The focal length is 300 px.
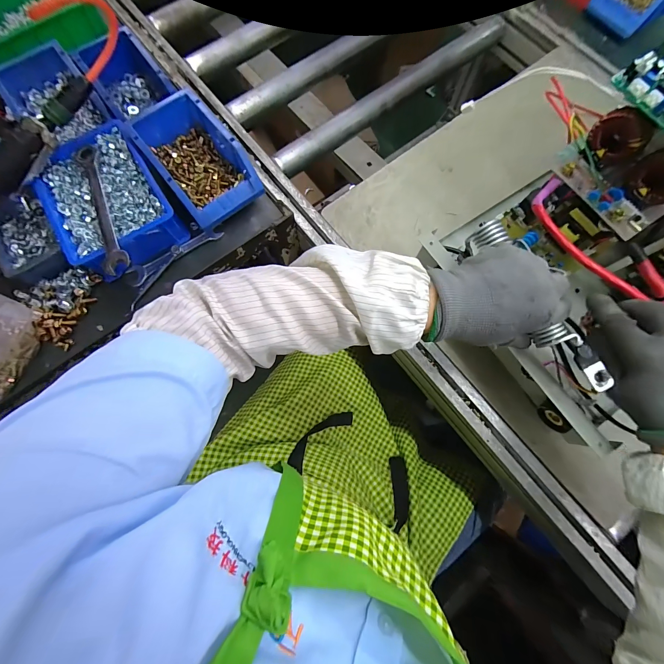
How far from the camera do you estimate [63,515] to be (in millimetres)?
127

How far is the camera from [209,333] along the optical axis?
0.763 feet

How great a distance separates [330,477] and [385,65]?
1.448m

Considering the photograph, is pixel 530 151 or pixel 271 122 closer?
pixel 530 151

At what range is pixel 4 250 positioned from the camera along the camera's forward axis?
0.416 metres

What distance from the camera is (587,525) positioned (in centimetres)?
38.5

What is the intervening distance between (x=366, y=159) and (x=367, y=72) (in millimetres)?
643

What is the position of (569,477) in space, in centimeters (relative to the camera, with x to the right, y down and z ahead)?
(30.9, 18.9, 39.5)

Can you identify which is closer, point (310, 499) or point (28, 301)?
point (310, 499)

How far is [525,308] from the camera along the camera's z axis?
254 millimetres

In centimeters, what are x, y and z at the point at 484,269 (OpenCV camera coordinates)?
(13.2, -5.4, 26.2)

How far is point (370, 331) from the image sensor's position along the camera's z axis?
0.821 ft

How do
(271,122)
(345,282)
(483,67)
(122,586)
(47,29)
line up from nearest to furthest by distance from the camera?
1. (122,586)
2. (345,282)
3. (47,29)
4. (483,67)
5. (271,122)

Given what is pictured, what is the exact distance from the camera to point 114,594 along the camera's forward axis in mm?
124

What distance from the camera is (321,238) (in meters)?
0.489

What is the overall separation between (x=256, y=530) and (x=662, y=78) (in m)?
0.467

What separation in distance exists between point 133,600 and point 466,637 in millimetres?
951

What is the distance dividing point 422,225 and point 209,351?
40.1 cm

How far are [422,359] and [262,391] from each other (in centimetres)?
29.6

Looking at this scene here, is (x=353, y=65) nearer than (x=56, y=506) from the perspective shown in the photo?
No

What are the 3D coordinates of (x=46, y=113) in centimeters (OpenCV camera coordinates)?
(-36.8, -28.2, 39.1)

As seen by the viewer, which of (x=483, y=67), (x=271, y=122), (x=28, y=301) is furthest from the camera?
(x=271, y=122)

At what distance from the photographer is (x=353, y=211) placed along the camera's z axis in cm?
50.0
